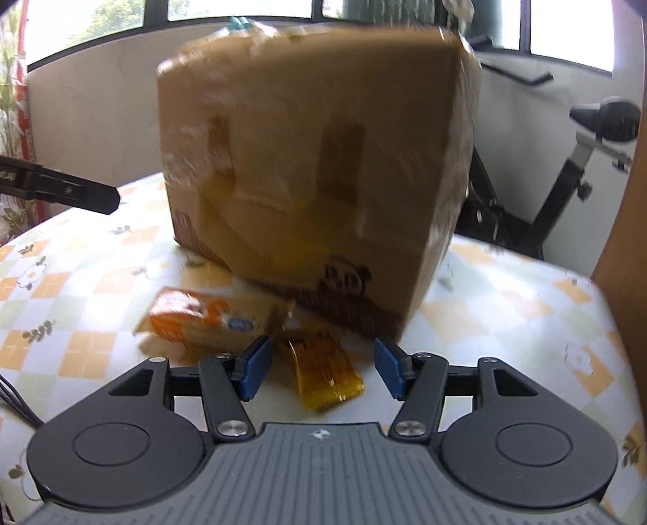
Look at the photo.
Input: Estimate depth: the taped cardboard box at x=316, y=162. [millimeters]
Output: Depth: 193 mm.
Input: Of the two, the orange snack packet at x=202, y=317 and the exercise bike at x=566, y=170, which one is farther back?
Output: The exercise bike is farther.
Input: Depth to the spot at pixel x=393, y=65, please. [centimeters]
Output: Close to 13.4 cm.
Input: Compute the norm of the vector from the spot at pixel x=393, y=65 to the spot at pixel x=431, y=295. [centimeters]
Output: Looks like 23.2 cm.
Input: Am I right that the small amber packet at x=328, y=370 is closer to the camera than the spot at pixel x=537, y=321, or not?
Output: yes
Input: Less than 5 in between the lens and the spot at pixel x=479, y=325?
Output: no
